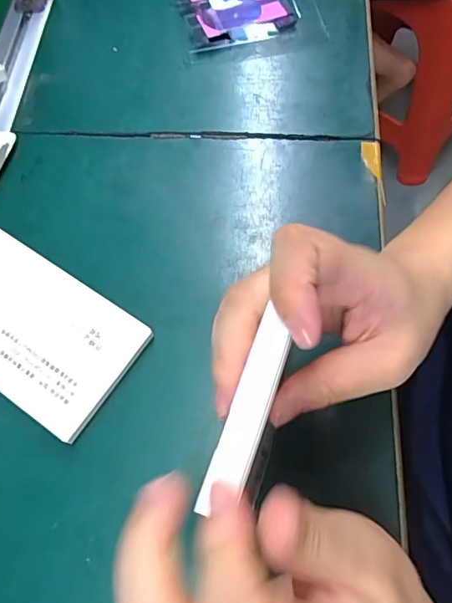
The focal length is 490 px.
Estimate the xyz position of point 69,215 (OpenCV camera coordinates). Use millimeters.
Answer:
(-116, -66, 365)

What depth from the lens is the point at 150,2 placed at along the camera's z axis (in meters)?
0.44

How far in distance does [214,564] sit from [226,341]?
79mm

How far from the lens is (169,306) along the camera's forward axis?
0.34 metres

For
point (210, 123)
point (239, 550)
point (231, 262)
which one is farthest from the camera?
point (210, 123)

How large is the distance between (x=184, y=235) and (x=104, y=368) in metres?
0.11

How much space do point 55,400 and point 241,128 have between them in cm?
24.2

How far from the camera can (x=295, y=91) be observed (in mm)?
389

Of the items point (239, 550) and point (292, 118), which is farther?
point (292, 118)

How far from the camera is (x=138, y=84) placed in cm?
40.8

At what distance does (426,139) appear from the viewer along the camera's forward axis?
3.472ft

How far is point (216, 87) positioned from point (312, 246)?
0.28 m

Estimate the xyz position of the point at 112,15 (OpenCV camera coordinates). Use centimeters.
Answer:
(-10.7, -27.2, 44.4)

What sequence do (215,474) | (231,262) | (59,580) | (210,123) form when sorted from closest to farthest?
(215,474) → (59,580) → (231,262) → (210,123)

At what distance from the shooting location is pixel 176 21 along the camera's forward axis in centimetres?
42.5

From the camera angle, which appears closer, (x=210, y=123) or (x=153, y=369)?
(x=153, y=369)

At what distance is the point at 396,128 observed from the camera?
1039 millimetres

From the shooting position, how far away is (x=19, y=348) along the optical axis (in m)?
0.32

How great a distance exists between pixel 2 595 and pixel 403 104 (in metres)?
1.03

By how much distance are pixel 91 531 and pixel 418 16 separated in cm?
90.5

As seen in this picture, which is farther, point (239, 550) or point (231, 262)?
point (231, 262)

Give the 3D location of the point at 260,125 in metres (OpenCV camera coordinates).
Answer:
(0.028, -0.144, 0.383)

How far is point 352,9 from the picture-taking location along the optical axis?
41.4 centimetres
